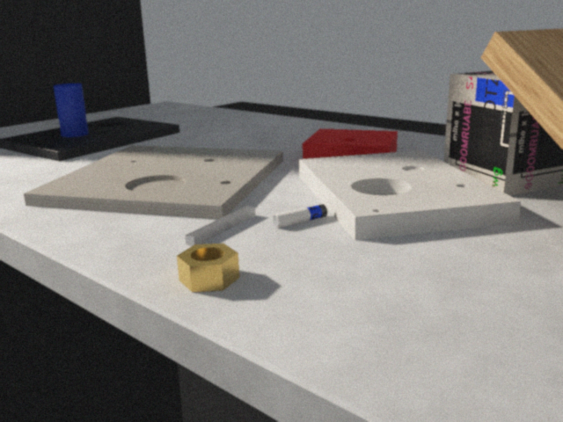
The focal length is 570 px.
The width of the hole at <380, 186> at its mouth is 48 mm.
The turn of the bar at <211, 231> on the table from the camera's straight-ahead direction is 34 deg.
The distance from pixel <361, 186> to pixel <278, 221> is 98 mm.
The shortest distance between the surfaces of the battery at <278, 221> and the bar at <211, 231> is 24 mm.
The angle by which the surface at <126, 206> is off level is 90 deg.
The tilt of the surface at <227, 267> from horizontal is 89 deg.
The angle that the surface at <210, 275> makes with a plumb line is 0 deg.
